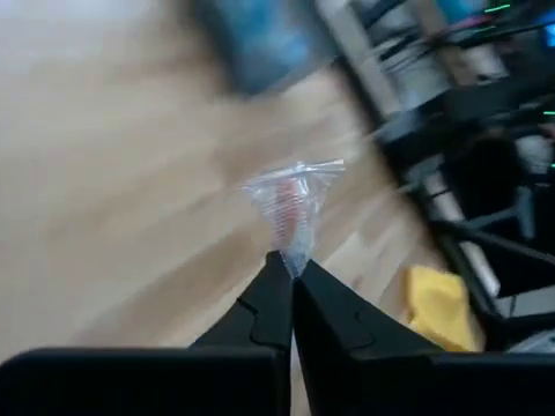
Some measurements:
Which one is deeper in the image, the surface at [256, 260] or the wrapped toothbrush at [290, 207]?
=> The surface at [256, 260] is farther.
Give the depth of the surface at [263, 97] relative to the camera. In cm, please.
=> 49.5 cm from the camera.
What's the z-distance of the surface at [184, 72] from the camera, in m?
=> Roughly 0.407 m from the viewpoint.
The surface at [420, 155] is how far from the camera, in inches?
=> It's about 25.9 in away.
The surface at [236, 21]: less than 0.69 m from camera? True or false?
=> true
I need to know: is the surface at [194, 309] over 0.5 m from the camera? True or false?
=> false
